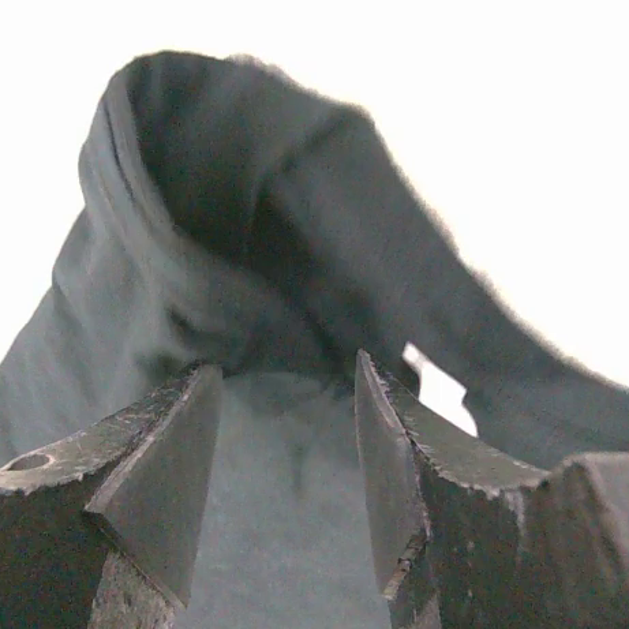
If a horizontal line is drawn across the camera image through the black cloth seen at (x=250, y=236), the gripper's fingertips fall below it.
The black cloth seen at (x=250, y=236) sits 0.04 m from the gripper's fingertips.
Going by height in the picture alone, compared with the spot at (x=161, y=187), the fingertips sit lower.
